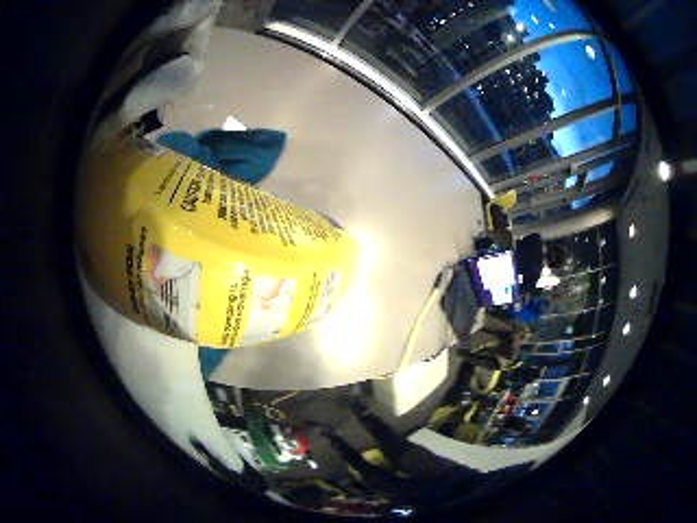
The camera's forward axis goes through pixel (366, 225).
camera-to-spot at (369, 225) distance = 16.7 inches.
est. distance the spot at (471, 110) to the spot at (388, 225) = 93.4 inches.
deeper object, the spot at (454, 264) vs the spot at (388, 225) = The spot at (454, 264).
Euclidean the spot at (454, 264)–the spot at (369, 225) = 18.2 inches.
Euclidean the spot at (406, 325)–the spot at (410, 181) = 18.7 inches.
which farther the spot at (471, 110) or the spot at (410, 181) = The spot at (471, 110).
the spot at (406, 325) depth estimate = 16.6 inches.
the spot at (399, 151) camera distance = 23.0 inches.
